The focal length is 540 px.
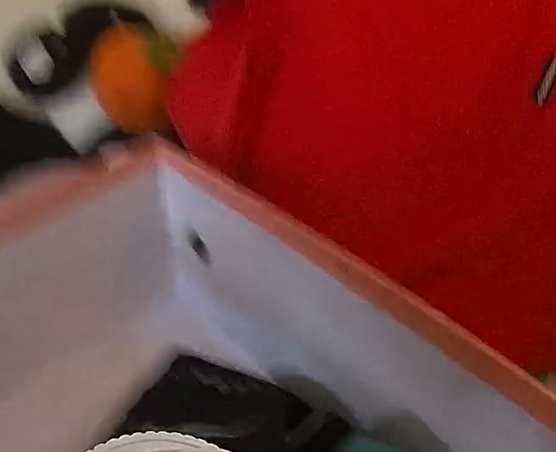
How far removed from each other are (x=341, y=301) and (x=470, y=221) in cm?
12.9

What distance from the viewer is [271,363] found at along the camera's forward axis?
0.33 m

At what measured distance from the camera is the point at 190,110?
384 millimetres

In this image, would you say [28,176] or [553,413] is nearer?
[553,413]

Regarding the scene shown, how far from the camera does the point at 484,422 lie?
0.20 m

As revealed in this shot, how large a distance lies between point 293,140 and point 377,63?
79 millimetres

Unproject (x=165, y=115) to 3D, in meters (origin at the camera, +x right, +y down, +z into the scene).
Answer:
(-0.102, -0.106, 0.492)

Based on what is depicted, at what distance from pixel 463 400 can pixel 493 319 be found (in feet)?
0.48

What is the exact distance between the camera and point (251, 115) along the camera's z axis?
364 mm

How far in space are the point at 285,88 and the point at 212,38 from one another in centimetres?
7.1

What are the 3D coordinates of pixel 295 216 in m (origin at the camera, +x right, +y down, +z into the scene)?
(0.012, -0.007, 0.357)

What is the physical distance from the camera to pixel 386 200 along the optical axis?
342mm

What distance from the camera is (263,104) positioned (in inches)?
14.35

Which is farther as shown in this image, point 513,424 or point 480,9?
point 480,9

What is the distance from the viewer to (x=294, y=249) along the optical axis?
26.7cm

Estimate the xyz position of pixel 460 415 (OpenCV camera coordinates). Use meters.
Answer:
(0.083, 0.077, 0.214)

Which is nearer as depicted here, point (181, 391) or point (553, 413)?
point (553, 413)

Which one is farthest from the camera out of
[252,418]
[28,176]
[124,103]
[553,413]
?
[28,176]

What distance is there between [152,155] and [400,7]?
0.20 metres

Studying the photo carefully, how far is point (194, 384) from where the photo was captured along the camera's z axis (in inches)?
12.23

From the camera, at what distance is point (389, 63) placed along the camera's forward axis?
346 mm

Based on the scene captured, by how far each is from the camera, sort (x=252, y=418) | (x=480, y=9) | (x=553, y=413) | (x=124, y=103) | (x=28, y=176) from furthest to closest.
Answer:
(x=28, y=176), (x=124, y=103), (x=480, y=9), (x=252, y=418), (x=553, y=413)

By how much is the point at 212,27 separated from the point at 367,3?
11.5cm
